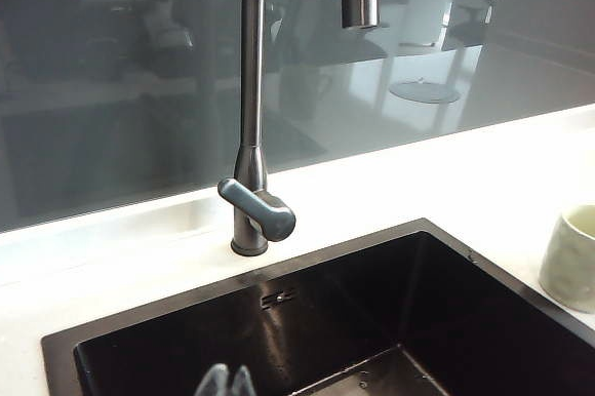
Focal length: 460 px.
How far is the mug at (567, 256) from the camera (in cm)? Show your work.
True size ≈ 10.5 cm
Edge pixels: (567, 210), (567, 305)
Size in pixels = 305 - 210 = 95 px
Distance from the camera = focal length * true size / size in pixels = 460 * 10.5 / 95 = 50.8 cm
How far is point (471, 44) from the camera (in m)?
0.741
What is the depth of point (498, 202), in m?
0.715
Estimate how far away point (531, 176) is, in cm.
79.3
